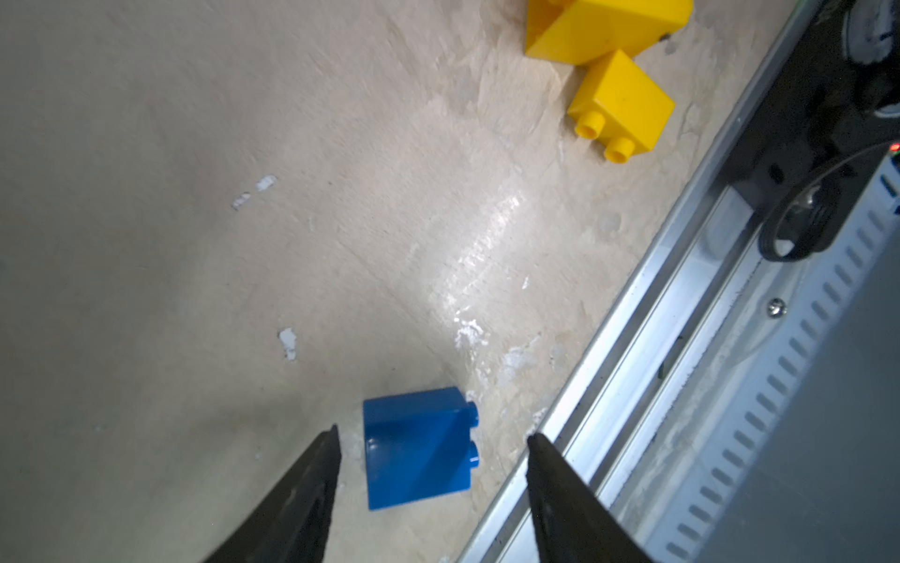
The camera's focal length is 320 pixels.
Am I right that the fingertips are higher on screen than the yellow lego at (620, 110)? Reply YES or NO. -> NO
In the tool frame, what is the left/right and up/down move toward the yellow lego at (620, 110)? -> 0.067 m right, 0.086 m up
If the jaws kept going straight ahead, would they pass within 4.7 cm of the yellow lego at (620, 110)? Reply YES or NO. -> NO
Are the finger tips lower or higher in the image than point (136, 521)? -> higher
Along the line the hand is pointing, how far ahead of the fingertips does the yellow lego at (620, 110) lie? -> 0.063 m
